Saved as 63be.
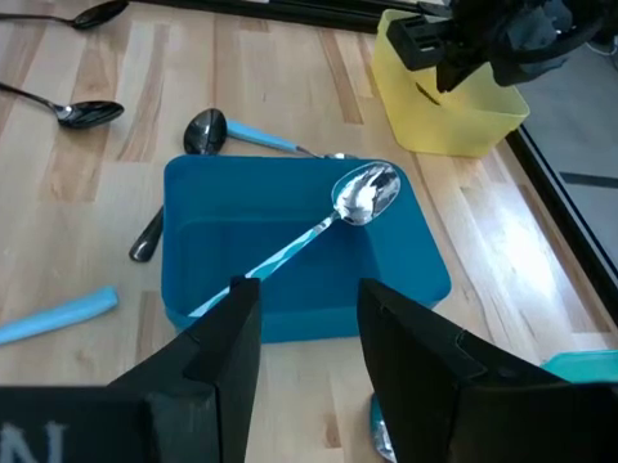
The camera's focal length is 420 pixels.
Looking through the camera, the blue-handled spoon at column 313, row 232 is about 0.313 m away.
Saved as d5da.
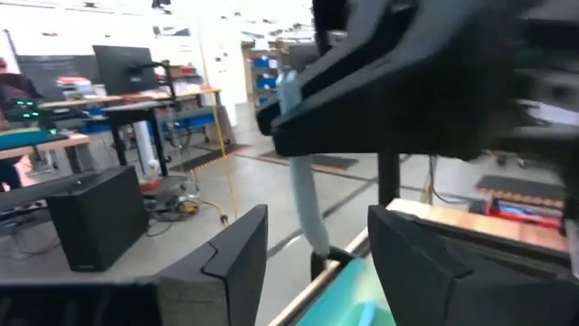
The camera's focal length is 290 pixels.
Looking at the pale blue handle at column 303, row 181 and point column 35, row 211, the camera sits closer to the pale blue handle at column 303, row 181.
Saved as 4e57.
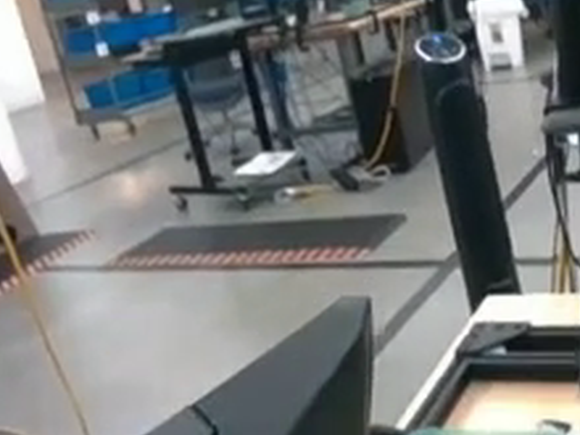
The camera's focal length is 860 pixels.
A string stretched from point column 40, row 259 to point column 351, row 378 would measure 4.766 m.
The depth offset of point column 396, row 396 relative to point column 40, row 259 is -2.203 m.
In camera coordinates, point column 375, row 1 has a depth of 5.518 m.
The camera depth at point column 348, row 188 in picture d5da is 2.973 m.
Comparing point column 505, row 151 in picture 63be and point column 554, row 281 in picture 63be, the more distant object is point column 505, row 151 in picture 63be.
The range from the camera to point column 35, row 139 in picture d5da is 2.024 m.
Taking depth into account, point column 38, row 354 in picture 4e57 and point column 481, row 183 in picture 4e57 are 2.097 m apart.
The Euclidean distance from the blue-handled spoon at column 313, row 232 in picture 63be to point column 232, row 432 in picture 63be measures 0.247 m.
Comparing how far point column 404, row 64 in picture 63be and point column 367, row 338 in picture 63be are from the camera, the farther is point column 404, row 64 in picture 63be.
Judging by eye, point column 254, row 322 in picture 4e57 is 3.247 m from the camera.
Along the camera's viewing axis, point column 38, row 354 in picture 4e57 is 3.502 m out.
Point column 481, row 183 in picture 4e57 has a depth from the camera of 2.061 m.
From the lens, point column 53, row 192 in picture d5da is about 1.849 m away.
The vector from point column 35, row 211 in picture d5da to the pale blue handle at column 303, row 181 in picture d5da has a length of 2.937 m.
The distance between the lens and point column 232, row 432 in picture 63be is 0.068 m.
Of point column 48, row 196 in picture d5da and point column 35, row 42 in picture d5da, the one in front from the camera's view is point column 48, row 196 in picture d5da.
